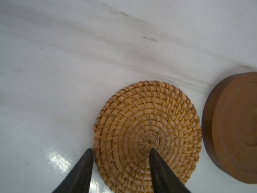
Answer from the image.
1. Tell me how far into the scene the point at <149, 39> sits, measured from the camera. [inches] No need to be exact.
About 4 inches.
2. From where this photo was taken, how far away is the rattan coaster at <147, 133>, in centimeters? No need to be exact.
About 10 centimeters.
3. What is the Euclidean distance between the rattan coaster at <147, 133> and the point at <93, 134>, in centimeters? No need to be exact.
About 5 centimeters.
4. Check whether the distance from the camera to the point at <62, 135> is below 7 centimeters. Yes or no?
No.
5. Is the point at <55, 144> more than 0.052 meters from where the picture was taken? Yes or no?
Yes.
